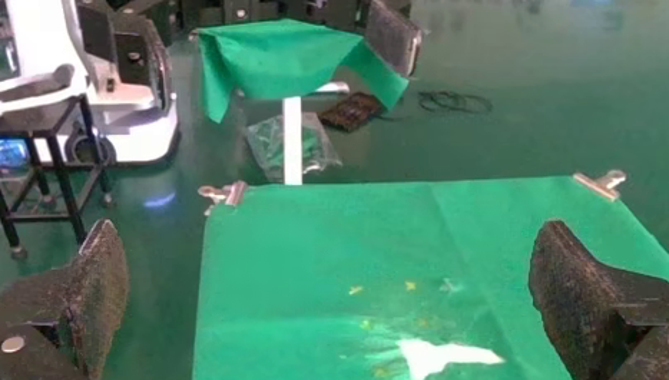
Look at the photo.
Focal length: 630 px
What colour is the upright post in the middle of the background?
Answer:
White
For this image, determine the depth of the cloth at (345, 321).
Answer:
~69 cm
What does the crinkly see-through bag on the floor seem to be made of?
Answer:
Clear plastic
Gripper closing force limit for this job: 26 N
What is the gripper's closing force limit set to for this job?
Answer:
26 N
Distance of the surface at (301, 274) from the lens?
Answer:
~75 cm
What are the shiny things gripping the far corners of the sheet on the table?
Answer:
Metal clips
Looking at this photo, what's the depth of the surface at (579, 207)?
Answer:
~90 cm
